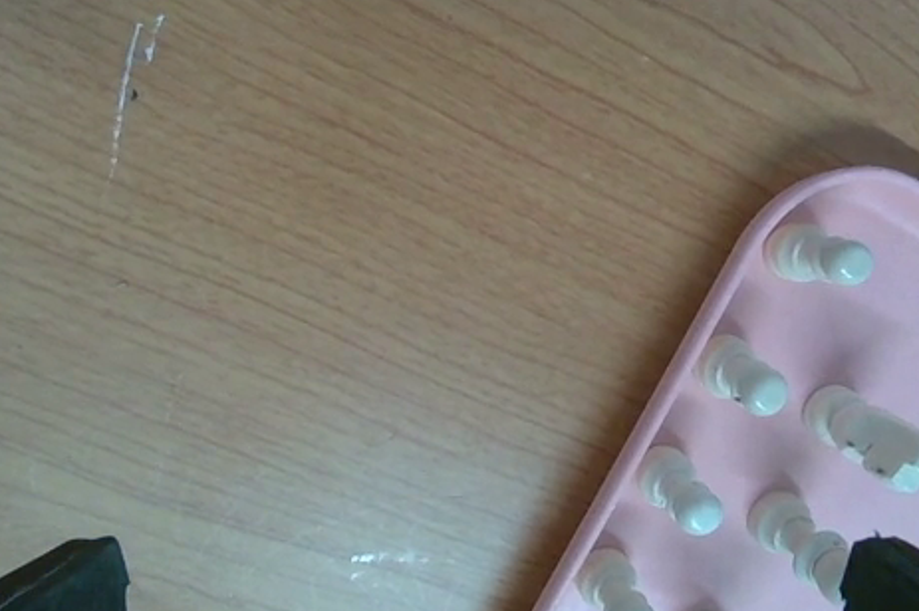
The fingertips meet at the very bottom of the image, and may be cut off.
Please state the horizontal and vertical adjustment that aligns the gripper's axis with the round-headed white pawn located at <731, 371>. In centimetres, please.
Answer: Right: 6.1 centimeters, down: 2.3 centimeters.
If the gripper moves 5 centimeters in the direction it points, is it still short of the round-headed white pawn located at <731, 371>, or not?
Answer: Yes.
